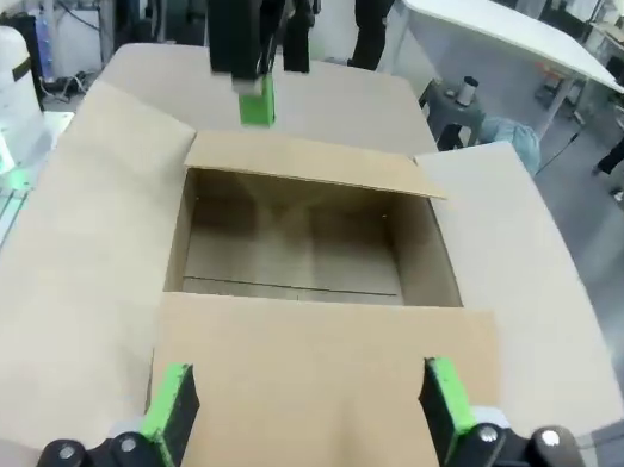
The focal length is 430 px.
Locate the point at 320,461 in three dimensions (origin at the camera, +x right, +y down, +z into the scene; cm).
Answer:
(0.7, 14.0, 24.0)

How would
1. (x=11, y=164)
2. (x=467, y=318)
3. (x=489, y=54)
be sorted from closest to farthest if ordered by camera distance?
(x=467, y=318)
(x=11, y=164)
(x=489, y=54)

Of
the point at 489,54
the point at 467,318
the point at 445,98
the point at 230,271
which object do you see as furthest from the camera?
the point at 489,54

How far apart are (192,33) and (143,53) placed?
1.493 m

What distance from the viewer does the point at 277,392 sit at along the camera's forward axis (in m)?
0.246

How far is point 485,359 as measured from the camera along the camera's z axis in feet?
0.934

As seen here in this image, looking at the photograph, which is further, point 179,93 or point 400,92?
point 400,92

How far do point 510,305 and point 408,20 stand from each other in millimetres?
1347

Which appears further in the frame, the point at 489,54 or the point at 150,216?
the point at 489,54

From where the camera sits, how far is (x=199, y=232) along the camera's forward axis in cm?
47.6

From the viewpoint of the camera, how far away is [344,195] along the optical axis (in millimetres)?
521

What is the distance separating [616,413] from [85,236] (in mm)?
428

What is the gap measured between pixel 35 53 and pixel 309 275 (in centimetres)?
210.1

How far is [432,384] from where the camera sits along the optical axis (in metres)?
0.125

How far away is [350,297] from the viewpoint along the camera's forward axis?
0.463 meters

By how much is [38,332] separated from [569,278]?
41.9cm

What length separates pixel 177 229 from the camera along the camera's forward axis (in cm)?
35.4

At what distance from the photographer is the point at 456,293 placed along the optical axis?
0.371 m

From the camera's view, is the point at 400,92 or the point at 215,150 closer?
the point at 215,150

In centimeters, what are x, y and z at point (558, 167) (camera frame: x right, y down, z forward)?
(158.0, -42.3, 242.5)

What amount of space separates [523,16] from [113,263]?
215.8cm

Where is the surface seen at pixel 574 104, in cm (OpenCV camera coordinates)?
(221.9, -108.5, 305.1)

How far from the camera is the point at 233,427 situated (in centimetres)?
23.4
